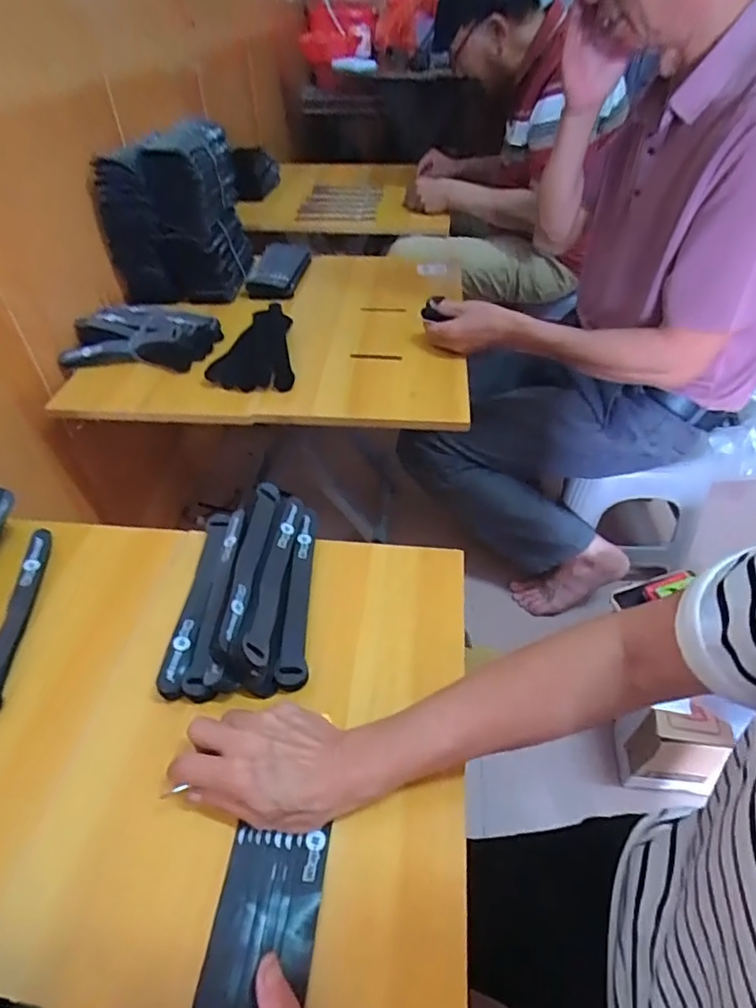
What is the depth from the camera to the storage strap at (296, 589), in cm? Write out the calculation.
Edge pixels: (305, 510), (295, 692)
Actual size parallel to the image plane: about 17.2 cm
Size in the image = sqrt((305 - 295)^2 + (692 - 510)^2) = 182 px
Focal length: about 550 px
Depth = focal length * actual size / size in the image = 550 * 17.2 / 182 = 52.0 cm
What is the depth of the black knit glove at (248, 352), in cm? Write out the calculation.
Edge pixels: (204, 374), (294, 374)
Actual size parallel to the image plane: about 13.6 cm
Size in the image = 294 - 204 = 90 px
Depth = focal length * actual size / size in the image = 550 * 13.6 / 90 = 83.1 cm
